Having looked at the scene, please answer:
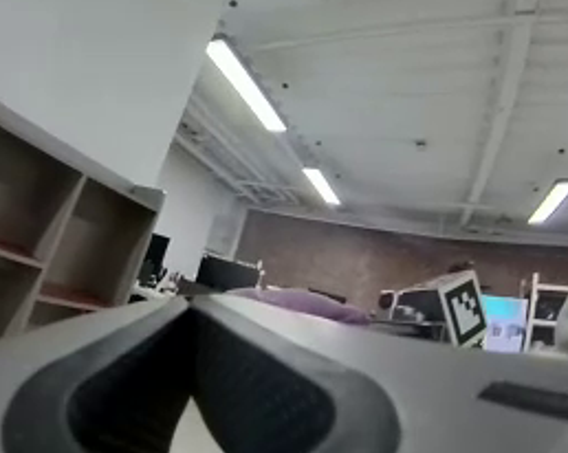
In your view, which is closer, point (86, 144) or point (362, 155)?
point (86, 144)

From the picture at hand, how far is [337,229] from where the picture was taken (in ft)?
22.266

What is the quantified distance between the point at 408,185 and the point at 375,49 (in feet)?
9.294

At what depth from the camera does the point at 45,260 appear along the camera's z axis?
0.551 meters

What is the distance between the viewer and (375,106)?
308.0cm

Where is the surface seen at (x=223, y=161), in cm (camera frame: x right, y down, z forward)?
(-92.3, -101.0, 516.7)

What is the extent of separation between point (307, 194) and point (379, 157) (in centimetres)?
213.2

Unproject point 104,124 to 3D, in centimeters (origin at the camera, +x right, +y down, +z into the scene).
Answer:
(-46.3, -26.0, 75.5)

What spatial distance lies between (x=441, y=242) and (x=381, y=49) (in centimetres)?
479.2

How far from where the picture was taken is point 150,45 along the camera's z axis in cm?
83.7

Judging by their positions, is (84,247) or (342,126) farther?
(342,126)

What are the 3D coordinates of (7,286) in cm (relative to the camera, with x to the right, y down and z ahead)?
(-57.0, 16.9, 56.6)

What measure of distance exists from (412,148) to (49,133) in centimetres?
374.6

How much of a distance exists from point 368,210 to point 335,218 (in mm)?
618

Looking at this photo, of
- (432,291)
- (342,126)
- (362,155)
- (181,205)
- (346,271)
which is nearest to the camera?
(432,291)

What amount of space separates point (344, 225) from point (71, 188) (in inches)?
252.09

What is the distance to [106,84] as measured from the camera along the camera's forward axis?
28.60 inches

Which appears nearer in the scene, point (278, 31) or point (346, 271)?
point (278, 31)

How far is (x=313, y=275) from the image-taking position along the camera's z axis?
260.66 inches

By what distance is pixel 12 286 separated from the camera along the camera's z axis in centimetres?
56.3

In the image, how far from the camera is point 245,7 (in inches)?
78.99

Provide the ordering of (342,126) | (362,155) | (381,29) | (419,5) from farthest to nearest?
(362,155)
(342,126)
(381,29)
(419,5)

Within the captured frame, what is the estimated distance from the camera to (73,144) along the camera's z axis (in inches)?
26.77
